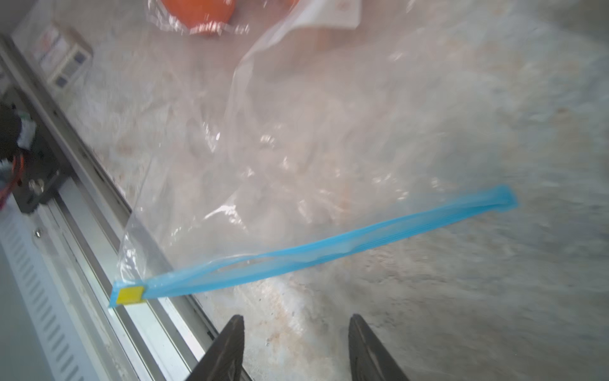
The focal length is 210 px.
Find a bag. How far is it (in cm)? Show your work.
Location: (345, 156)
Edges: (145, 179), (472, 85)
Size in pixels = √((472 − 145)² + (179 − 85)²) = 340 px
Actual size ≈ 30.2 cm
Distance = focal length × actual size ÷ size in pixels = 210 × 30.2 ÷ 340 = 18.7 cm
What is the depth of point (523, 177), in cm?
14.1
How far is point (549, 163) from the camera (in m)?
0.139
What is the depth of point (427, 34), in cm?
17.7
